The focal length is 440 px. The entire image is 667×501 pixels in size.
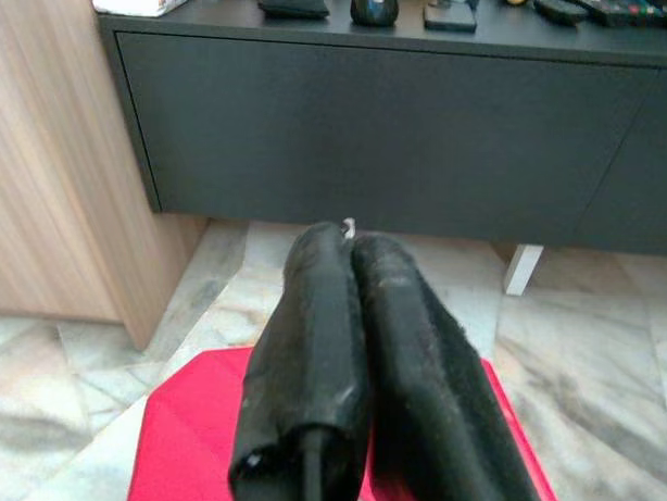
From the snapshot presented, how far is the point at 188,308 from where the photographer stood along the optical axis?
94.6cm

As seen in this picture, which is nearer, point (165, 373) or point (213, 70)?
point (213, 70)

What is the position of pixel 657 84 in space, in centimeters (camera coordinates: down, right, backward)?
(-23.5, 45.8, -60.7)

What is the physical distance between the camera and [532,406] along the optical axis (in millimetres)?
803

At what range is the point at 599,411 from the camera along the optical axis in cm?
80.0

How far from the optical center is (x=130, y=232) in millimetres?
764

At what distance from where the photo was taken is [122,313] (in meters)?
0.774

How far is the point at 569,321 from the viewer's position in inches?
37.55

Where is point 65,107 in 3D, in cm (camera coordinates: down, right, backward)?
(-19.4, -36.1, -57.7)

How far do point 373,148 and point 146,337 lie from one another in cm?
57.1

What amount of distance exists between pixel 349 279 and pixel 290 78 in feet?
2.078

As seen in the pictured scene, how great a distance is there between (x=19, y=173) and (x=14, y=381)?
440 mm

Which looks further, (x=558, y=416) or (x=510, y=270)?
(x=510, y=270)

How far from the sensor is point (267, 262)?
3.506 ft

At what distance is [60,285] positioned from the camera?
0.740 meters

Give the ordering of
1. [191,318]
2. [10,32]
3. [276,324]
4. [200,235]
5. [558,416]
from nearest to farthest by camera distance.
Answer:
[276,324]
[10,32]
[558,416]
[191,318]
[200,235]

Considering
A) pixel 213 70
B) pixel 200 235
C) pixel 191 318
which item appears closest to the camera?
pixel 213 70

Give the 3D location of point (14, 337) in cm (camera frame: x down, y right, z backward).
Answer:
(17.6, -64.6, -86.9)

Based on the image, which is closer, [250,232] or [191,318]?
[191,318]

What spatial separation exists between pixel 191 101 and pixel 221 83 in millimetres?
60

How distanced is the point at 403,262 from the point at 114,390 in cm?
86.5

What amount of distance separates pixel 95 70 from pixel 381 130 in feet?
1.434

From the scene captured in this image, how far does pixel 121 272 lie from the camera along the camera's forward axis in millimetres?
746
